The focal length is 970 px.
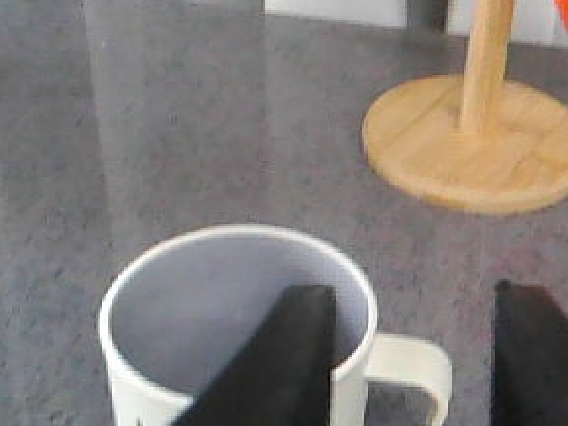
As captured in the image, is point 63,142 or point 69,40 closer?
point 63,142

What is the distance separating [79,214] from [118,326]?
0.200 meters

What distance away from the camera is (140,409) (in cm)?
28.7

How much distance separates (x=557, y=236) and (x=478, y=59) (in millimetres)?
104

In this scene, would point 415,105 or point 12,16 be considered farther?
point 12,16

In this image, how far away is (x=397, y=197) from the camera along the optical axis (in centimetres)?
51.0

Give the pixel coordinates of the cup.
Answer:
[213,350]

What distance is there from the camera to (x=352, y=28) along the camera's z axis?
0.664 meters

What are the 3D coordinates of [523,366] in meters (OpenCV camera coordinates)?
(0.024, 0.016, 0.098)

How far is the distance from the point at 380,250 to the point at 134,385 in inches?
8.43

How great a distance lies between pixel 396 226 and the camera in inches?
19.33

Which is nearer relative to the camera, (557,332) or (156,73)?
(557,332)

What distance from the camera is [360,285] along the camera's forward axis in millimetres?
315

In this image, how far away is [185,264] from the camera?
336mm

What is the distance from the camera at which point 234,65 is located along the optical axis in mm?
621

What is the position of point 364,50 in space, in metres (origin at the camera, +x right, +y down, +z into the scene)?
(0.053, -0.109, 0.641)

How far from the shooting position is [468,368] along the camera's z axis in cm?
41.5
